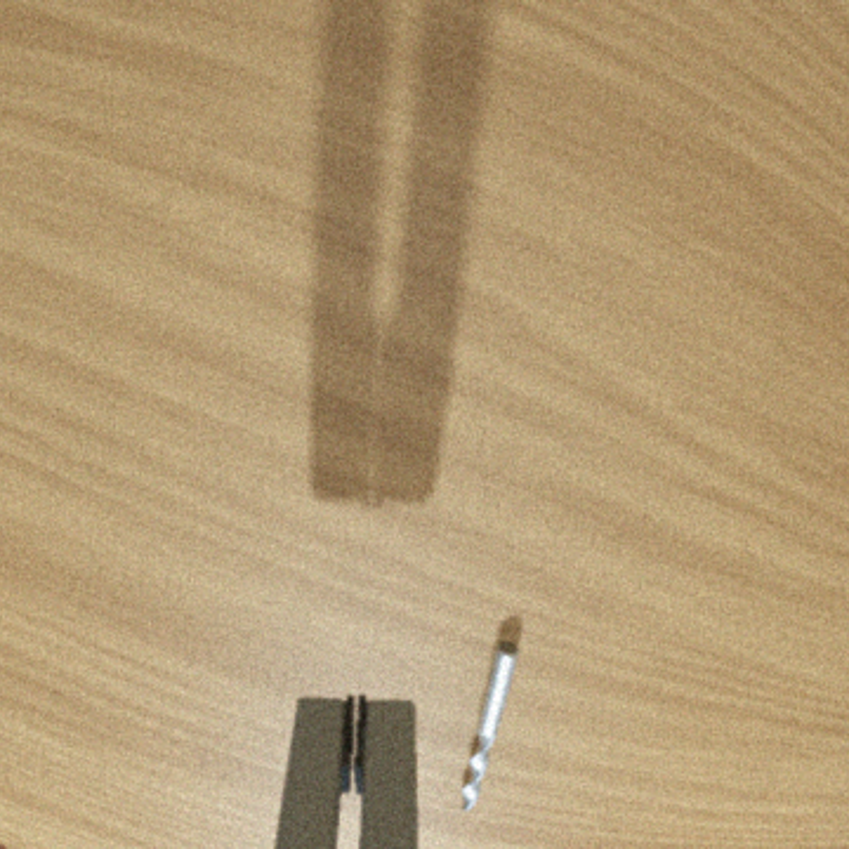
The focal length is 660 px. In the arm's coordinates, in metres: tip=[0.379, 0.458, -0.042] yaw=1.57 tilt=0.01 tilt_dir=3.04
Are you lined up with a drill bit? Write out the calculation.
Drill bit: pixel (491, 718)
Where the gripper would land: (362, 630)
Gap right in the picture ≈ 0.035 m
Gap up in the picture ≈ -0.027 m
Picture right, in the arm's axes = (cos(yaw), sin(yaw)) = (cos(1.57), sin(1.57)) = (0.001, 1.000)
Picture up, in the arm's axes = (-sin(yaw), cos(yaw)) = (-1.000, 0.001)
Move = gap right · picture right + gap up · picture up = 0.035 · (0.001, 1.000) + (-0.027) · (-1.000, 0.001) = (0.027, 0.035) m
Goal = tip + move = (0.379, 0.458) + (0.027, 0.035) = (0.406, 0.493) m
Distance to move = √(0.027² + 0.035²) = 0.044 m
Lined up (within 0.02 m)? 0.044 ≥ 0.02, so no
